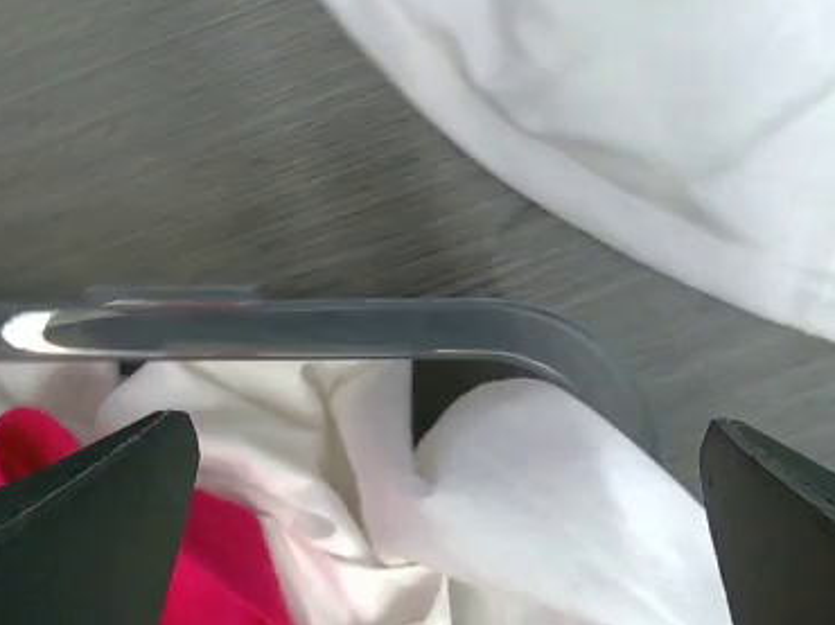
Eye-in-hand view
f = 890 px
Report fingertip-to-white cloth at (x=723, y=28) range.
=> About 15.8 centimeters.
